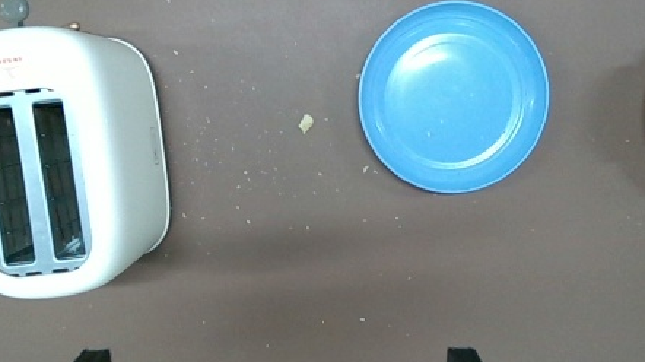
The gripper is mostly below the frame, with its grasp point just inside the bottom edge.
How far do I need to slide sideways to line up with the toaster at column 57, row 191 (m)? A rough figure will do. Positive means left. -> +0.20
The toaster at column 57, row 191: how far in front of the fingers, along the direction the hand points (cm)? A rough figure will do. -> 30
